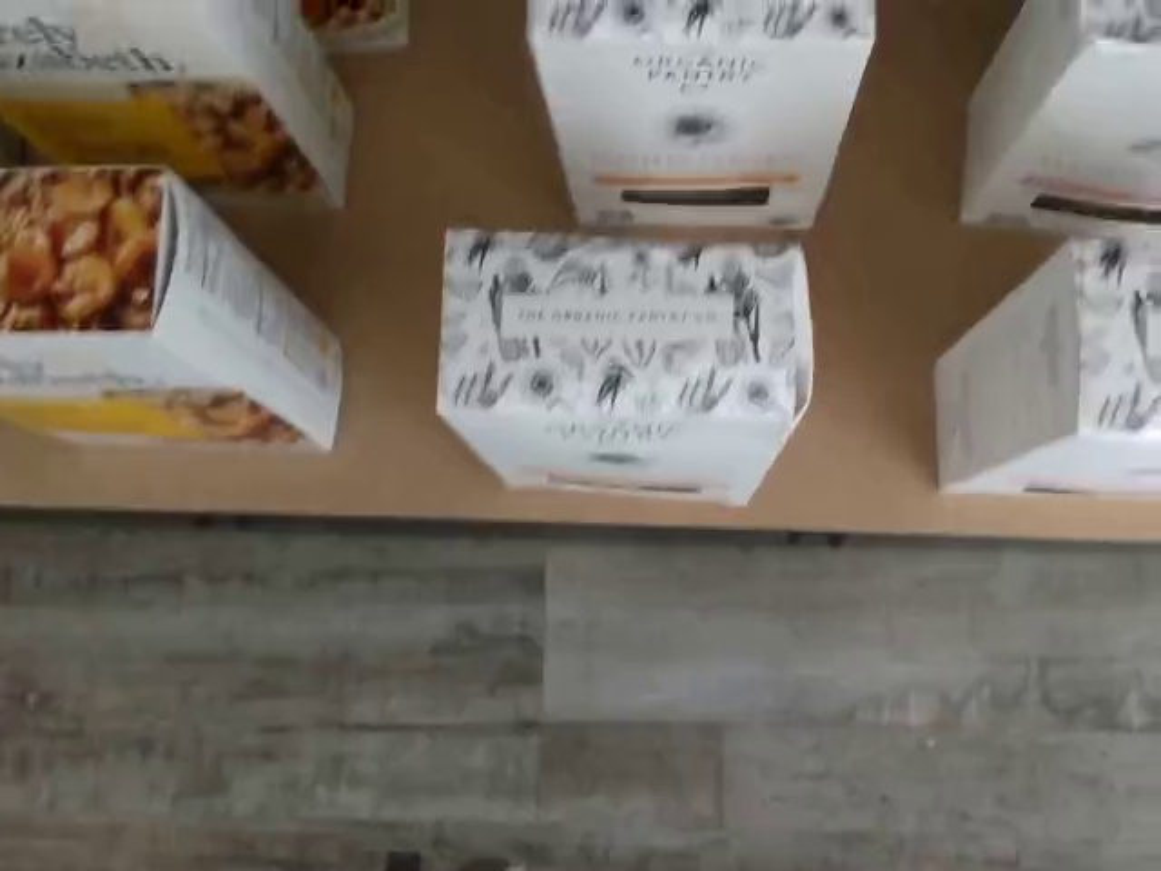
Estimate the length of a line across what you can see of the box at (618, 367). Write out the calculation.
True span ≈ 12.2 cm
Edge pixels: (441, 359), (811, 377)
Apparent span = √((811 − 441)² + (377 − 359)²) = 370 px
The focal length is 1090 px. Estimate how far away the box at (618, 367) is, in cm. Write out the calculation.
Distance = focal length × true span / apparent span = 1090 × 12.2 / 370 = 35.9 cm
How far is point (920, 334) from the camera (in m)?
0.54
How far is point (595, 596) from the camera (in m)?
0.60
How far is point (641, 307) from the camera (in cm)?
35.7
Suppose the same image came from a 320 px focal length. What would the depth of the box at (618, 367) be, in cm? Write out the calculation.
Distance = focal length × true span / apparent span = 320 × 12.2 / 370 = 10.6 cm
